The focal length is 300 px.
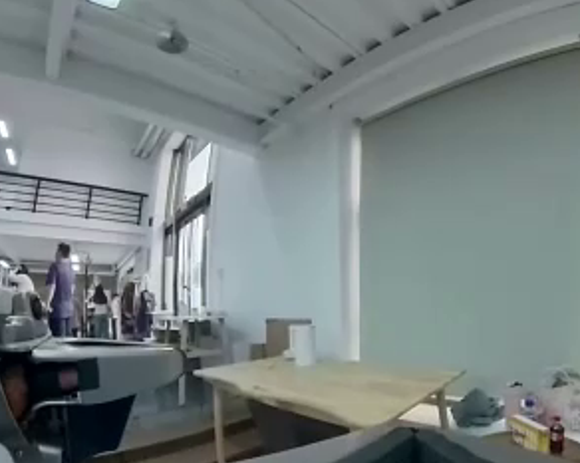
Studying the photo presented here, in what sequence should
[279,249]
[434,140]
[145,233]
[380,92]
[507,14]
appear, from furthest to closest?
[145,233], [279,249], [380,92], [434,140], [507,14]

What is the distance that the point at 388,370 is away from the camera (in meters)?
1.426

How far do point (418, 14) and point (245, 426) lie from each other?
3.565 meters

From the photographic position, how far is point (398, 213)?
202.6cm

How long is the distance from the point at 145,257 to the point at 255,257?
5530 mm

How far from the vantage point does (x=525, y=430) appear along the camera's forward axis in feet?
1.948

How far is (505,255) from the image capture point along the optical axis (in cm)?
135.6

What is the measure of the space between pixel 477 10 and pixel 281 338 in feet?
9.352

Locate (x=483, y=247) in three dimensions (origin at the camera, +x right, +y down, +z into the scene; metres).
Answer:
(1.080, 0.063, 1.472)

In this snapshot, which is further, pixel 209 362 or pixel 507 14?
pixel 209 362

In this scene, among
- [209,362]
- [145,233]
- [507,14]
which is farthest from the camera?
[145,233]

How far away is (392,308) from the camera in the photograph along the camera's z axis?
1.923 metres

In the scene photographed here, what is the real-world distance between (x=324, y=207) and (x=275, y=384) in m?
1.408

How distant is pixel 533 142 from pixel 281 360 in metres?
2.156

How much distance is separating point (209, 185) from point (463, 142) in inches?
174.18

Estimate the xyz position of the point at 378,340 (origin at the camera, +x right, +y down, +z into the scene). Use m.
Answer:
(0.585, 0.768, 1.973)

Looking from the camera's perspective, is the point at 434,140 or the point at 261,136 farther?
the point at 261,136

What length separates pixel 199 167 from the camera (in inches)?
246.38

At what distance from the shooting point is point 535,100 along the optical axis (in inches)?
52.33

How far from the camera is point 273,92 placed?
2.860 metres

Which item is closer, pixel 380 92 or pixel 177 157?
pixel 380 92

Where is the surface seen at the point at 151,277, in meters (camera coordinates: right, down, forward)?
(-3.381, 1.003, 7.654)

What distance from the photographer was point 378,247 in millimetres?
2115
